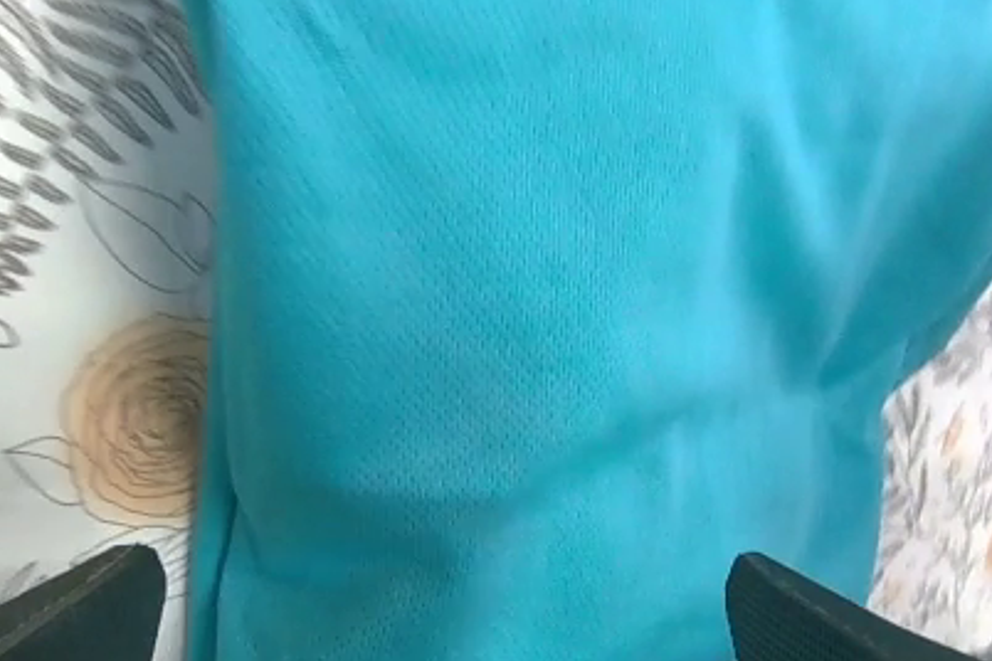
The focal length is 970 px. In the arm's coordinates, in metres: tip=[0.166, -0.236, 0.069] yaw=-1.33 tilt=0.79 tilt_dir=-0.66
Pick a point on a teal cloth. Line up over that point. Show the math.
Teal cloth: at (625, 164)
Going straight down, the gripper lands at: (361, 524)
Offset right in the picture ≈ 0.049 m
Offset up in the picture ≈ 0.057 m
Picture right, in the arm's axes = (cos(yaw), sin(yaw)) = (cos(-1.33), sin(-1.33)) = (0.238, -0.971)
Picture up, in the arm's axes = (-sin(yaw), cos(yaw)) = (0.971, 0.238)
Move = offset right × picture right + offset up × picture up = 0.049 × (0.238, -0.971) + 0.057 × (0.971, 0.238) = (0.067, -0.034) m
Goal = tip + move = (0.166, -0.236) + (0.067, -0.034) = (0.233, -0.270) m
Length of the move = √(0.067² + (-0.034)²) = 0.075 m
Lined up before the move (within 0.02 m)? 0.075 ≥ 0.02, so no
